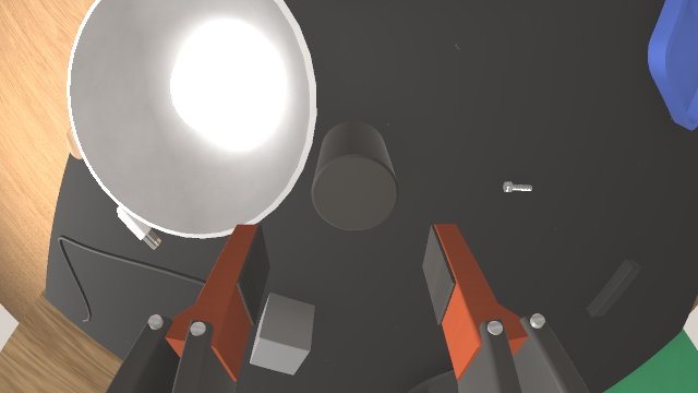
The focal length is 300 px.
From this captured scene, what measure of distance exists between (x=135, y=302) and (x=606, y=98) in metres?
0.542

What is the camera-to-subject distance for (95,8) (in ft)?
0.306

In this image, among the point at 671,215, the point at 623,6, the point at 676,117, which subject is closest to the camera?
the point at 623,6

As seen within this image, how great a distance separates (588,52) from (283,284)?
0.327 m

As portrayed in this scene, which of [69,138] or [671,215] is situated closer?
[69,138]

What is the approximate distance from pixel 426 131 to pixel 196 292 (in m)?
0.269

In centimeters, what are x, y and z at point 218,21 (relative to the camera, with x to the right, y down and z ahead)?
(-7.9, -10.6, 14.8)

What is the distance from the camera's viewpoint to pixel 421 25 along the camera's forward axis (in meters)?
0.159

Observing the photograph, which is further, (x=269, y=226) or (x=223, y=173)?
(x=269, y=226)

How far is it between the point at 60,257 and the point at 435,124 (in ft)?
1.550

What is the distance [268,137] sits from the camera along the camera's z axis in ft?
0.590

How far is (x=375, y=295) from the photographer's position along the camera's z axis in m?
0.272

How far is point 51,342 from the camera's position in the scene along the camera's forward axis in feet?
0.957

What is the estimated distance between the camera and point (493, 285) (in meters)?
0.270

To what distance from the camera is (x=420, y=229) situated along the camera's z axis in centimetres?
23.4

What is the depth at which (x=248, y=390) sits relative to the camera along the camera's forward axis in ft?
1.303

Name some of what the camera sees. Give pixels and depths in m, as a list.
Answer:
- cylinder [354, 178]: 0.143 m
- bolt [516, 187]: 0.208 m
- bowl [193, 109]: 0.180 m
- plug [140, 228]: 0.219 m
- block [284, 334]: 0.236 m

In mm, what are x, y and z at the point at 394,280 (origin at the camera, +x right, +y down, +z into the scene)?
(41, 76, 262)
